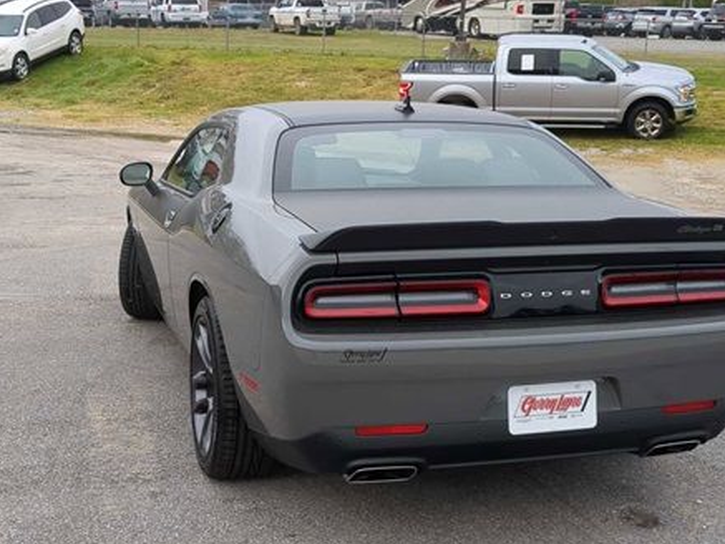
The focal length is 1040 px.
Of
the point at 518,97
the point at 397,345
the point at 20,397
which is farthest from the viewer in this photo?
the point at 518,97

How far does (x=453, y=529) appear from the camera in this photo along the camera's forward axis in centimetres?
386

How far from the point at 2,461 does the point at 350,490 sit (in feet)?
4.99

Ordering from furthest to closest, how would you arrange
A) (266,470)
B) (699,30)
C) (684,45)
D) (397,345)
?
(699,30)
(684,45)
(266,470)
(397,345)

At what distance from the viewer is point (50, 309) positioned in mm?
7044

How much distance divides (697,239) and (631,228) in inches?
11.2

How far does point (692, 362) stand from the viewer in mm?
3637

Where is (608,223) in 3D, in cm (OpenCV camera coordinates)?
(84, -17, 357)

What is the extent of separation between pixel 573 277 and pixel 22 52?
2447cm

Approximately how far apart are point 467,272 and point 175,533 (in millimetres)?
1459

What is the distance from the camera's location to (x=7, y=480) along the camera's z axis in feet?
13.9

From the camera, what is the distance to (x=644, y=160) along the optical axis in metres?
16.9

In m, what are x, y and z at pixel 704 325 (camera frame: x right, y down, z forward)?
(1.20, 0.19, 3.67)

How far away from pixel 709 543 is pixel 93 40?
32.3 m

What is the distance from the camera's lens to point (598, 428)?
3572 mm

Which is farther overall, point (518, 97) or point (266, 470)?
point (518, 97)

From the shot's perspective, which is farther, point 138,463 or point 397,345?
point 138,463

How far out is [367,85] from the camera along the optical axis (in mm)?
23349

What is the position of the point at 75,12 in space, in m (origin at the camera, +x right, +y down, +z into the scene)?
(-7.77, -7.02, 28.19)

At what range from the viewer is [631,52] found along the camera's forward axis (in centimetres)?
3326

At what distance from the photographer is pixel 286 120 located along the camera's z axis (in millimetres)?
4835

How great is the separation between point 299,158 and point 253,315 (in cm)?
118

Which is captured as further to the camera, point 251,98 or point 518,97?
point 251,98
